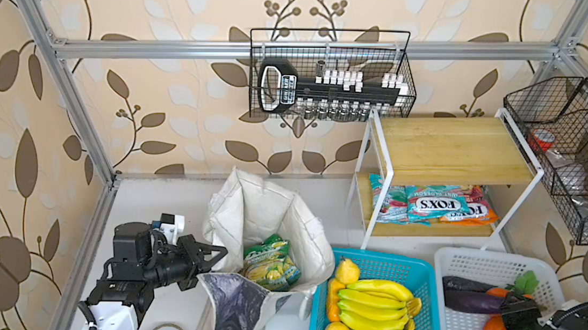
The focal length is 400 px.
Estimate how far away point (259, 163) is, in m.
1.232
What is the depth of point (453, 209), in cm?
88.0
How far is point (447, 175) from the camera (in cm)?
77.3
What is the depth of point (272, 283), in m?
0.865
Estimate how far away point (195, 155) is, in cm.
120.6
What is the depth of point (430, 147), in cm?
83.1
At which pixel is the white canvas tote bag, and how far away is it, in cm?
(279, 253), 91.1 cm
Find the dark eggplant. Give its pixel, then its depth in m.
(450, 283), 0.948 m
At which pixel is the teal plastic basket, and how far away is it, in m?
(415, 270), 0.912 m
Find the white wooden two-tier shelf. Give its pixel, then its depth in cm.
(416, 176), 77.5 cm
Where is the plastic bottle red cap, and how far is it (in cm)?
(564, 160), 83.5 cm
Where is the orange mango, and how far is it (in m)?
(334, 285), 0.939 m
